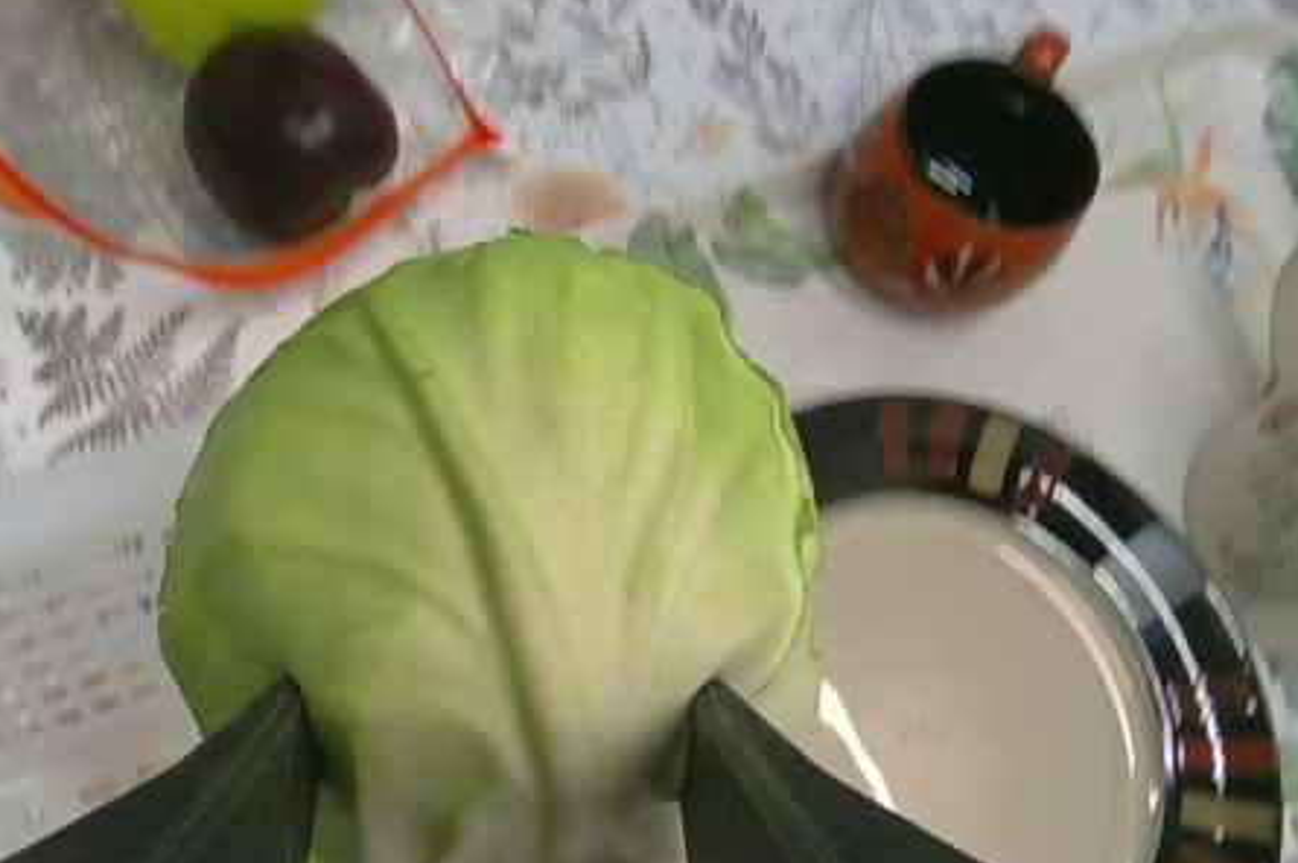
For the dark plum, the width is 2.3 inches.
